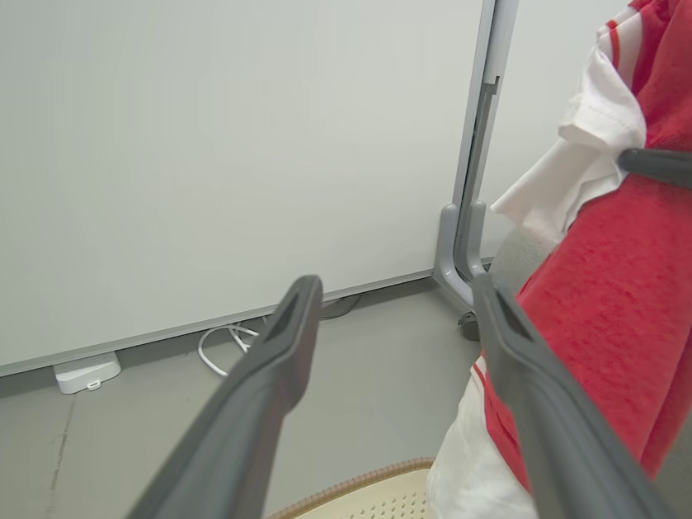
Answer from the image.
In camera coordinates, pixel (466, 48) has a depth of 690 mm.
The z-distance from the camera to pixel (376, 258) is 855 mm.
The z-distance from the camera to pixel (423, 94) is 707 mm.
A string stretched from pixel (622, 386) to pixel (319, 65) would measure 609 mm.
